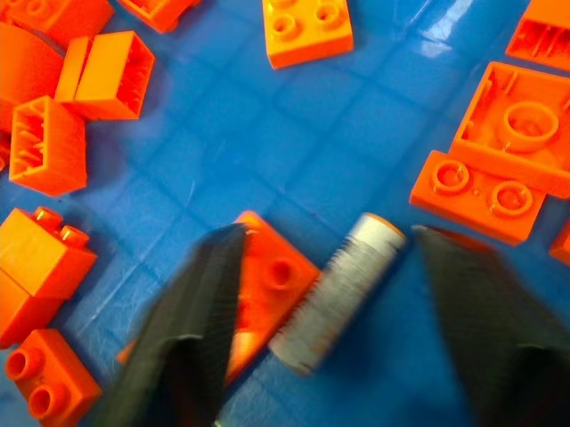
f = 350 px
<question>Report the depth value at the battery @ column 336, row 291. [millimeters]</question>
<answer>99 millimeters.</answer>
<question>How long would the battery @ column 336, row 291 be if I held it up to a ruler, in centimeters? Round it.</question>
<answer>5 centimeters.</answer>
